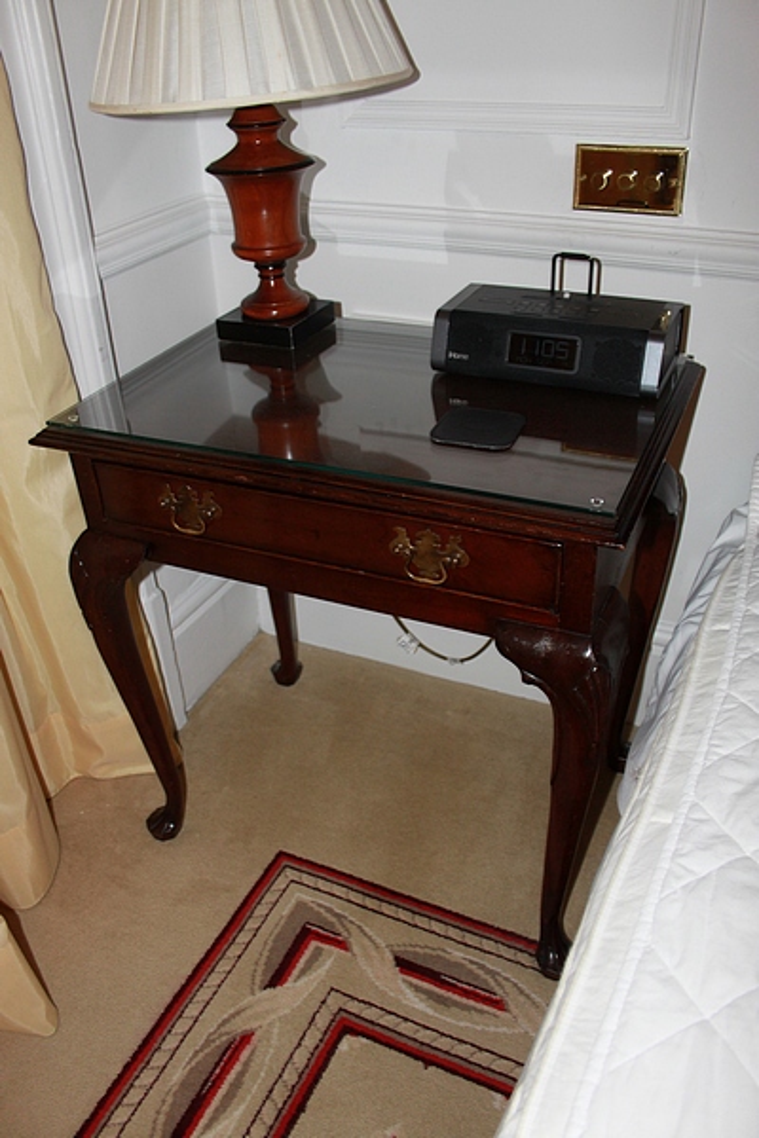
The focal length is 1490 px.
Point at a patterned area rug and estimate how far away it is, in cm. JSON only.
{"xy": [336, 1021], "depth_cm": 167.7}
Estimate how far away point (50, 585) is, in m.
1.846
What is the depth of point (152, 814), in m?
1.942
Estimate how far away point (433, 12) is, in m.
1.718
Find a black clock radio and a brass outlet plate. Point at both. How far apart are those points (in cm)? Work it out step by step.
Black clock radio: pixel (560, 334), depth ~ 158.5 cm
Brass outlet plate: pixel (630, 179), depth ~ 171.4 cm
Offset across the image ~ 22.2 cm
Depth offset = 171.4 - 158.5 = 12.9 cm
Total distance = sqrt(offset across the image**2 + depth offset**2) = sqrt(22.2**2 + 12.9**2) = 25.7 cm
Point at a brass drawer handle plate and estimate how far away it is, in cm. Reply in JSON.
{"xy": [427, 554], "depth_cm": 148.8}
